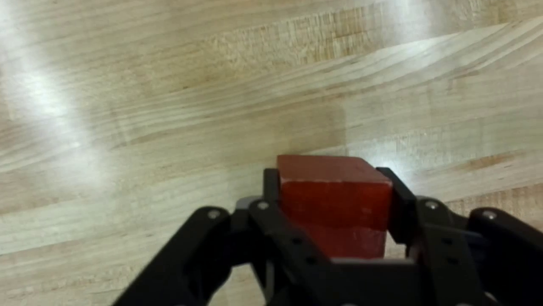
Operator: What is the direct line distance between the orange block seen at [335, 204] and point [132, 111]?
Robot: 12.8 cm
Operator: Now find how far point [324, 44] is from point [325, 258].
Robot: 13.1 cm
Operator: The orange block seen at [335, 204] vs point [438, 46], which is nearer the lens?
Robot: the orange block seen at [335, 204]
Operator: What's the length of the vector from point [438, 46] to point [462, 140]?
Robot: 6.1 cm
